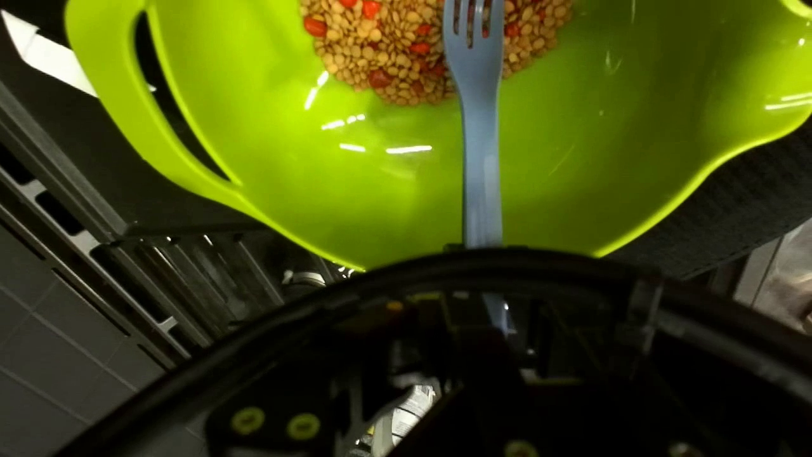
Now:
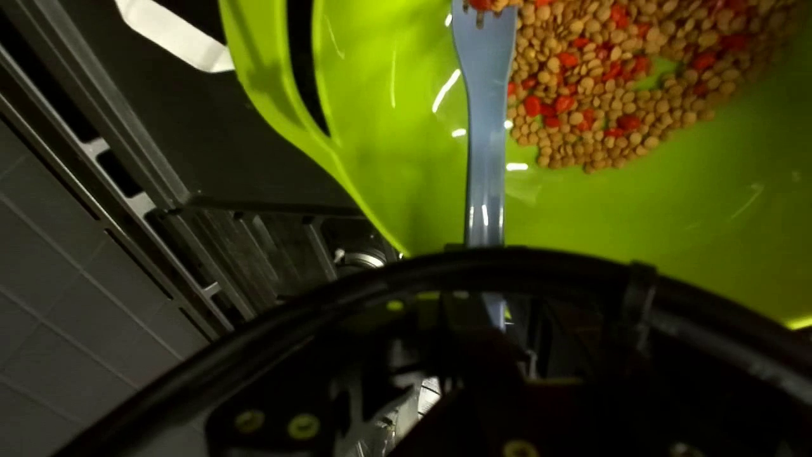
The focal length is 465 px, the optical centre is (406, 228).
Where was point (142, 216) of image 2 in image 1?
[88, 253]
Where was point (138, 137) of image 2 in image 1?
[69, 174]
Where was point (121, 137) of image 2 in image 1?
[53, 176]
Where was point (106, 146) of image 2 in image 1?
[42, 187]
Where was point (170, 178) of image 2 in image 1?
[105, 212]
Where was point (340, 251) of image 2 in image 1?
[288, 272]
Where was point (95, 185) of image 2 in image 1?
[38, 225]
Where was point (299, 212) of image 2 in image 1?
[229, 231]
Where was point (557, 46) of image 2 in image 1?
[405, 40]
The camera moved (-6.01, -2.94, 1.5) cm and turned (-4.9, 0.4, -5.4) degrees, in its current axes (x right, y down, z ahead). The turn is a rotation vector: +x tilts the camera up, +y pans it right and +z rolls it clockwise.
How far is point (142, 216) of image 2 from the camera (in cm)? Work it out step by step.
Match in image 1: (88, 253)
Lens distortion: small
Without the rotation = (88, 253) rotated by (4.9, -0.4, 5.4) degrees = (84, 183)
Shift in x = 84 − 142 = -58 px
Pixels from centre = 84 − 406 = -322 px
Depth = (focal length × move right − pixels from centre × move ahead) / shift = (465 × (-6.01) − (-322) × 1.5) / (-58) = (-2794.65 − (-483)) / (-58) = -2311.65 / (-58) = 39.9 cm
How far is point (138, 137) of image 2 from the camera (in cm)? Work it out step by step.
Match in image 1: (69, 174)
Lens distortion: small
Without the rotation = (69, 174) rotated by (4.9, -0.4, 5.4) degrees = (67, 100)
Shift in x = 67 − 138 = -71 px
Pixels from centre = 67 − 406 = -339 px
Depth = (focal length × move right − pixels from centre × move ahead) / shift = (465 × (-6.01) − (-339) × 1.5) / (-71) = (-2794.65 − (-508.5)) / (-71) = -2286.15 / (-71) = 32.2 cm
